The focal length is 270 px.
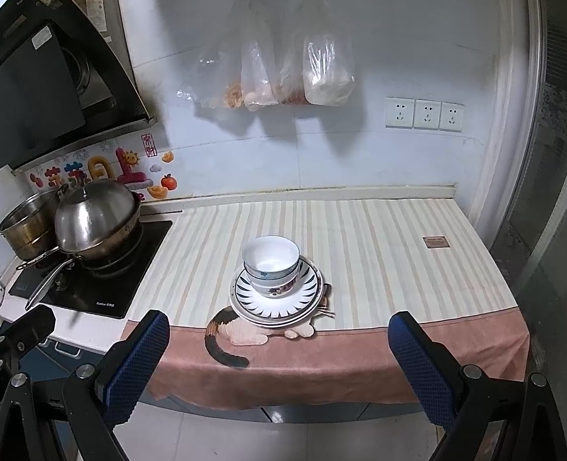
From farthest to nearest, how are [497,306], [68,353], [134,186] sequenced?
1. [134,186]
2. [68,353]
3. [497,306]

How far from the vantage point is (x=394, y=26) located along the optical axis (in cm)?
51.9

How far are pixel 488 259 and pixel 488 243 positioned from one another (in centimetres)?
17.4

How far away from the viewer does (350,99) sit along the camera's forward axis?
0.674 m

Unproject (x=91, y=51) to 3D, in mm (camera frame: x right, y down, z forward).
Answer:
(-452, -430, 418)

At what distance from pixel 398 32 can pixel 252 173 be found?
2.020 ft

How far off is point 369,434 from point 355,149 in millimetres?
1132

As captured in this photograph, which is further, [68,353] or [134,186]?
[134,186]

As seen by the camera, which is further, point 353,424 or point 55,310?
point 353,424

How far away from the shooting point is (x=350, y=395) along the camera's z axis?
501 millimetres

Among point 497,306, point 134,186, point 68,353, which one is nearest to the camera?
point 497,306

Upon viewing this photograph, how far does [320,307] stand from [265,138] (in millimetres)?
498

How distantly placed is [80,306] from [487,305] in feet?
3.506

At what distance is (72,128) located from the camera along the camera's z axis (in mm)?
503

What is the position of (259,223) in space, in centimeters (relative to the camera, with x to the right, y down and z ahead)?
(-7.3, -2.1, 82.2)

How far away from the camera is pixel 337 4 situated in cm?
49.8

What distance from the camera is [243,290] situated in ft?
1.927

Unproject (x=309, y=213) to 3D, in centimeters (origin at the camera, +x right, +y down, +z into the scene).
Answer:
(8.1, -5.2, 83.7)

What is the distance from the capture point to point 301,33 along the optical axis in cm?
50.7

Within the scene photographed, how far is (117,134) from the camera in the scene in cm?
66.5

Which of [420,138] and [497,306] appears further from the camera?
[420,138]

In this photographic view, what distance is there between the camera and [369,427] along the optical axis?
0.909 m

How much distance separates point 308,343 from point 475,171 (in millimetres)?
794
